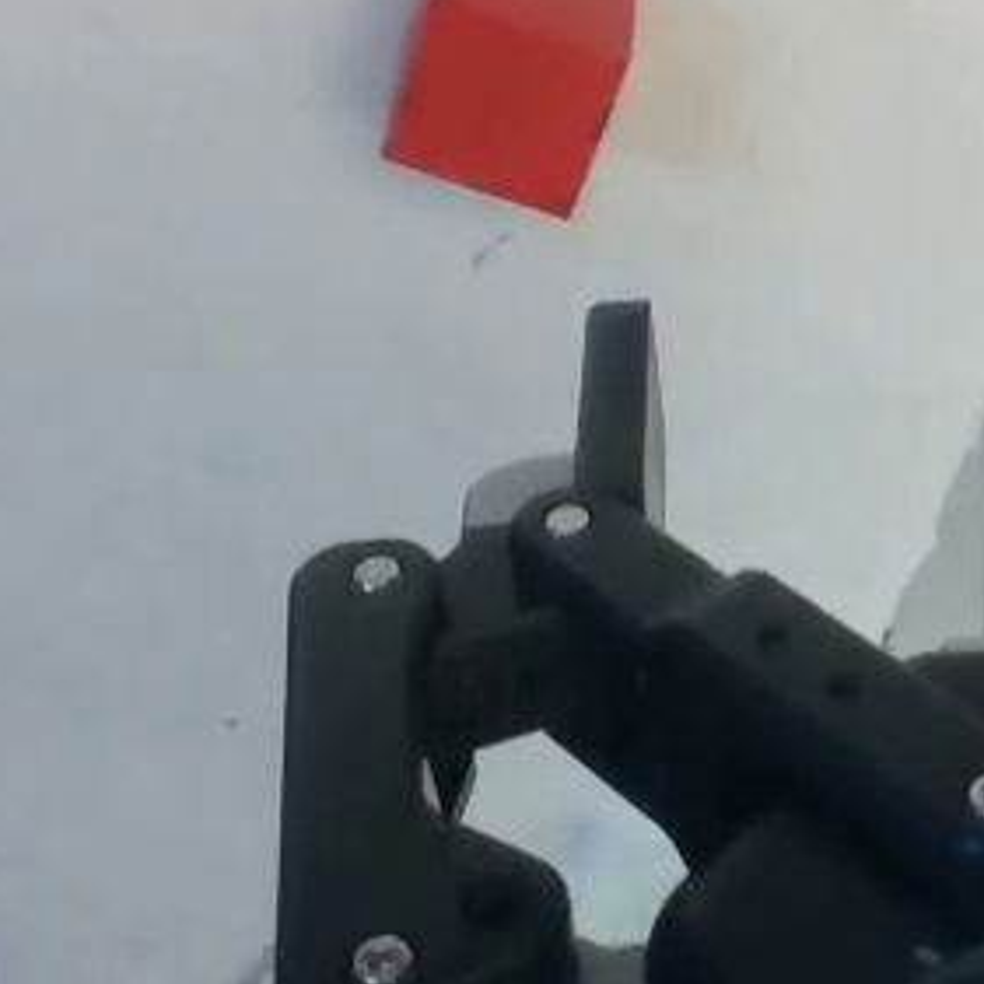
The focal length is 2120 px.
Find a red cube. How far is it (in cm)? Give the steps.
Location: (520, 61)
Edge pixels: (418, 26), (618, 90)
Apparent size = sqrt((618 - 418)^2 + (90 - 26)^2) = 210 px
Actual size: about 4.9 cm
Depth = focal length * actual size / apparent size = 2120 * 4.9 / 210 = 49.5 cm
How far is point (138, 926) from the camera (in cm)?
80.3
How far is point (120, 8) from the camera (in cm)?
55.1
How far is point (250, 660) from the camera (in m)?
0.708
